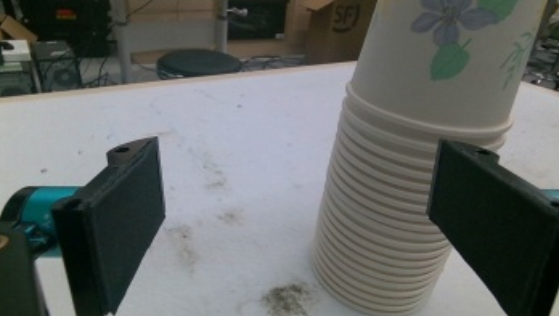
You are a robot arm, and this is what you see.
Prompt: What's the camera depth reading for the spot at pixel column 452, row 15 in inches? No need to be exact. Leave out the unit.
Response: 5

Prompt: What's the camera depth reading for the spot at pixel column 240, row 260 in inches? No need to be exact. Leave out the unit.
Response: 8

Prompt: What's the camera depth reading for the spot at pixel column 137, row 225 in inches? No need to be exact. Leave out the unit.
Response: 3

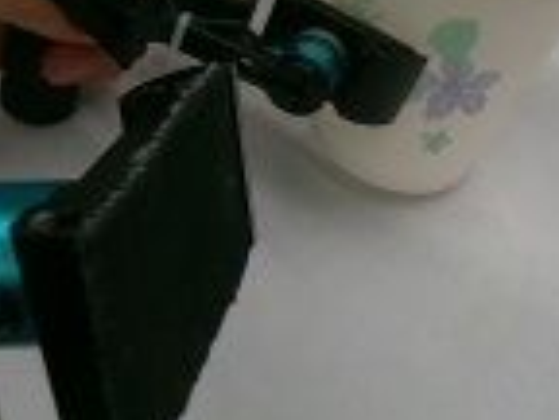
Prompt: What's the camera depth reading for the spot at pixel column 211, row 99 in inches? No need to be exact. Leave out the unit.
Response: 4

Prompt: What's the camera depth reading for the spot at pixel column 456, row 340 in inches? No need to be exact. Leave out the unit.
Response: 8

Prompt: What's the camera depth reading for the spot at pixel column 242, row 75 in inches? No need to be exact. Leave out the unit.
Response: 8

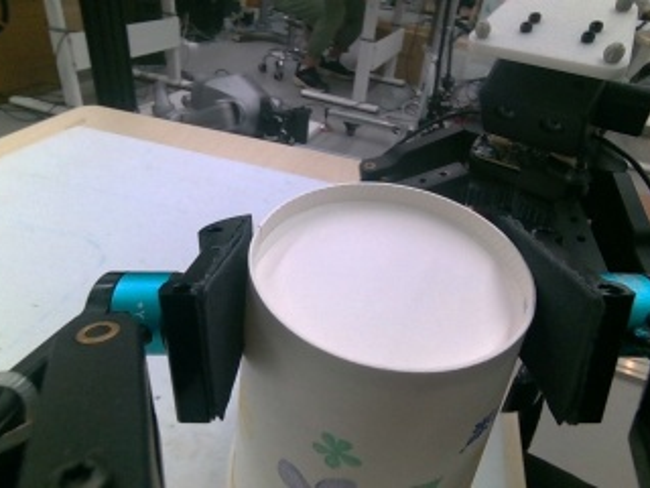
Prompt: What's the camera depth reading for the spot at pixel column 417, row 66 in inches? No need to be exact. Leave out the unit.
Response: 124

Prompt: What's the camera depth reading for the spot at pixel column 334, row 110 in inches? No need to be exact. Leave out the unit.
Response: 97

Prompt: What's the camera depth reading for the spot at pixel column 167, row 21 in inches? No need to be exact. Leave out the unit.
Response: 94

